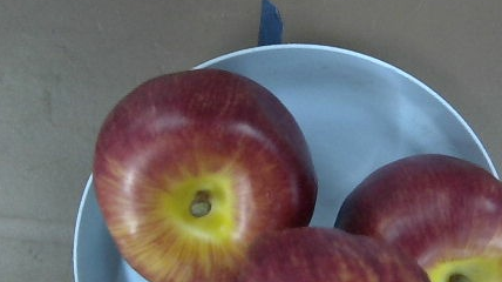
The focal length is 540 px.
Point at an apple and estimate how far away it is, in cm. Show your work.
Position in the image: (203, 167)
Endpoints: (118, 248), (280, 101)
Size in the image = √((280 − 118)² + (248 − 101)²) = 219 px
Actual size ≈ 7.1 cm
Depth = focal length × actual size ÷ size in the image = 540 × 7.1 ÷ 219 = 17.5 cm
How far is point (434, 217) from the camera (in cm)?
17.7
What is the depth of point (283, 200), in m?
0.172
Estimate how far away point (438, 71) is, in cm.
23.7
